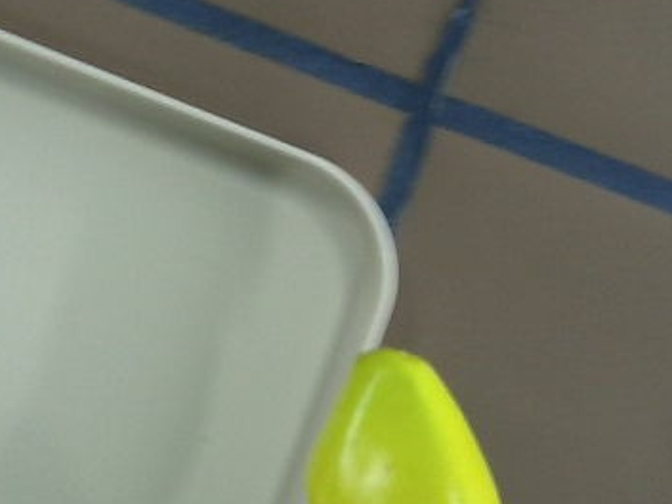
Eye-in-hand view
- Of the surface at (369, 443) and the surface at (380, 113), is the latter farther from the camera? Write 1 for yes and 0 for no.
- 1
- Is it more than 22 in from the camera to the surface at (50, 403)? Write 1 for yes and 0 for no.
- 0
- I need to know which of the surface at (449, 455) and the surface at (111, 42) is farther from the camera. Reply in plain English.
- Probably the surface at (111, 42).
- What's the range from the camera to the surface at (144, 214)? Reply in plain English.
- 9.6 in from the camera.
